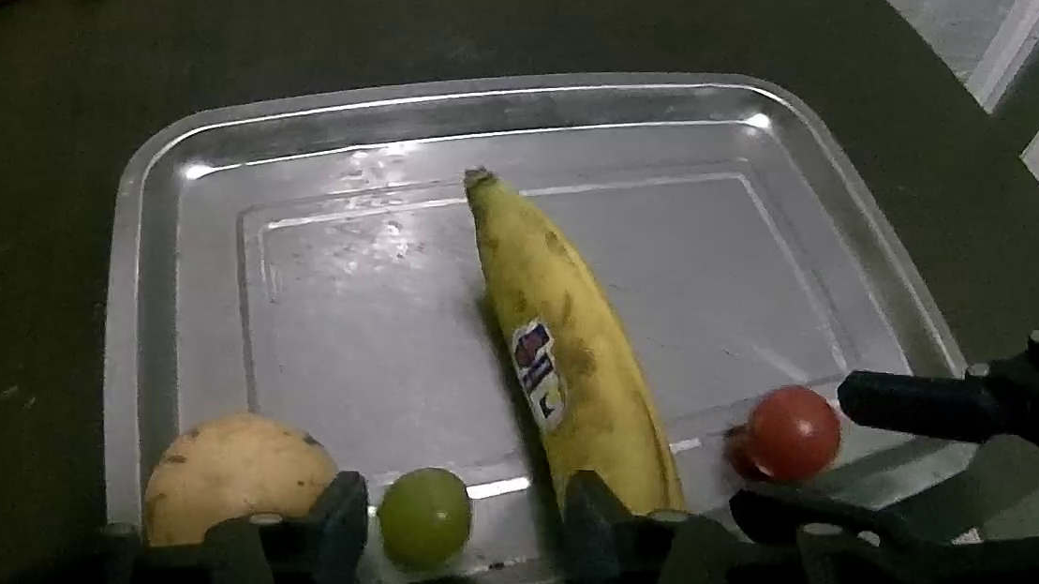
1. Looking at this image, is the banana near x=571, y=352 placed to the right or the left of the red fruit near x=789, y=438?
Left
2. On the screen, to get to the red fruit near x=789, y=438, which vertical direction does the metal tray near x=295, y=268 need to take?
Down
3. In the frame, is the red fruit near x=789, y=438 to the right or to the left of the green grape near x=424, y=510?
Right
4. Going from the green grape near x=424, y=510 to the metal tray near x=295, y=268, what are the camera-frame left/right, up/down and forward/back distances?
Left 1.9 inches, up 2.7 inches, forward 2.4 inches
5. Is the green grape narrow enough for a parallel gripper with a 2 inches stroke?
Yep
